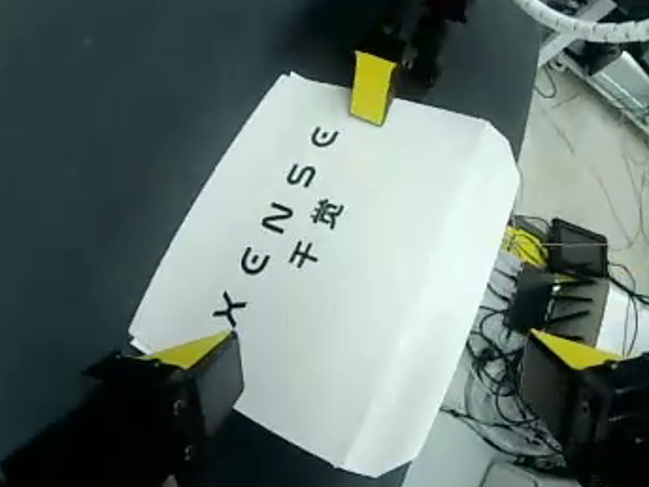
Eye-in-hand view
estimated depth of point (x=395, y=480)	25.9 cm.
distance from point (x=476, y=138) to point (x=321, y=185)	8.7 cm.
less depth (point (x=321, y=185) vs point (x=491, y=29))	Point (x=321, y=185).
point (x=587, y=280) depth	92.3 cm.
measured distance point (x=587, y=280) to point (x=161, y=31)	111.3 cm.
